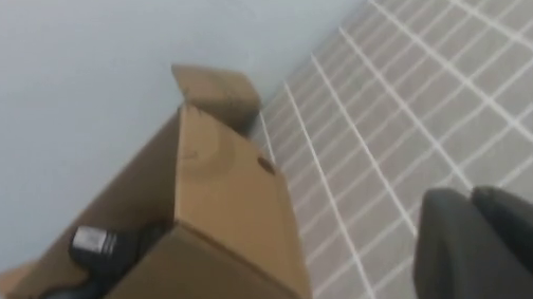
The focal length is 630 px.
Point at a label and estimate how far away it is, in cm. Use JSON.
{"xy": [90, 239], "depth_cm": 60.8}
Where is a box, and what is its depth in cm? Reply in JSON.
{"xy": [219, 290], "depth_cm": 43.9}
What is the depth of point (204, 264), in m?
0.427
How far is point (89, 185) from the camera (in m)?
0.850
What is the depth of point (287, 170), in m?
0.632
